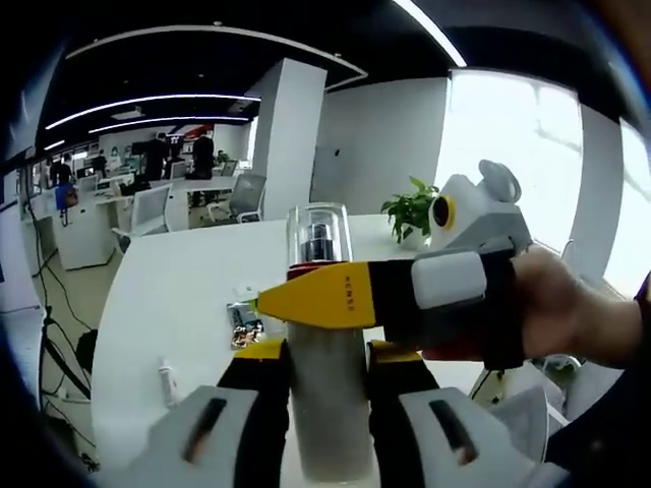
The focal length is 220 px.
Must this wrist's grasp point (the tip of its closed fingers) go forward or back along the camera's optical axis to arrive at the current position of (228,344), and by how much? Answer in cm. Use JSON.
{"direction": "forward", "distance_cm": 26.7}

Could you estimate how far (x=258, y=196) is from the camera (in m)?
2.07

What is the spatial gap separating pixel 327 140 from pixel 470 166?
8.367 ft

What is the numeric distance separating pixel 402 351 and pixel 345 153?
3.59 meters

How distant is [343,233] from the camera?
115 mm

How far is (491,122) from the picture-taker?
5.196 feet

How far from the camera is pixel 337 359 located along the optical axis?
0.09 metres

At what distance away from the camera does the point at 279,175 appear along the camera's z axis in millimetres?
2825

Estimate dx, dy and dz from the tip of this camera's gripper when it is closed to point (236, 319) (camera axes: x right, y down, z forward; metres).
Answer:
(-0.221, 0.131, 0.334)

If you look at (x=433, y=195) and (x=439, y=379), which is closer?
(x=439, y=379)

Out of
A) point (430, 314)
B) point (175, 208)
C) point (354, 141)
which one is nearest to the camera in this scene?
point (430, 314)

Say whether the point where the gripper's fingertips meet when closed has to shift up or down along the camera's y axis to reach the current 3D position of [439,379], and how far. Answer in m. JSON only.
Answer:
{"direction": "down", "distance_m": 0.247}

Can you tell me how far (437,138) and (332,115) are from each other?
2.09m

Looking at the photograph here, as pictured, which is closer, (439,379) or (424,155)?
(439,379)

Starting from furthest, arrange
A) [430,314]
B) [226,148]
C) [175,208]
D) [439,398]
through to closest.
[226,148] → [175,208] → [430,314] → [439,398]

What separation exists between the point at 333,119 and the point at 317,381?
4.06 meters

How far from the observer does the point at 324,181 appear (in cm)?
378.1

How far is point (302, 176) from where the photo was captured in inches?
119.83

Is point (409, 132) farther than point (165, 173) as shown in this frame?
No

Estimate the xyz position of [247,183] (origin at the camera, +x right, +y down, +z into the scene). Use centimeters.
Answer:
(-88.6, -65.6, 214.1)

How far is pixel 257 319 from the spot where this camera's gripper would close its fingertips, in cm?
41.1

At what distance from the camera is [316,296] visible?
85mm

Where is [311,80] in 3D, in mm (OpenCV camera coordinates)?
(-258, -2363, 2440)

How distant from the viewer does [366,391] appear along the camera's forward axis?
0.09 metres

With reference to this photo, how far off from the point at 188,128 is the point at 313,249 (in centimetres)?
599.8

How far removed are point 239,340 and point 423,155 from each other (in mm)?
2715

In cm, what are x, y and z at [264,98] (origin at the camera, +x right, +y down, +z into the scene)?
(-96.1, -217.3, 255.0)
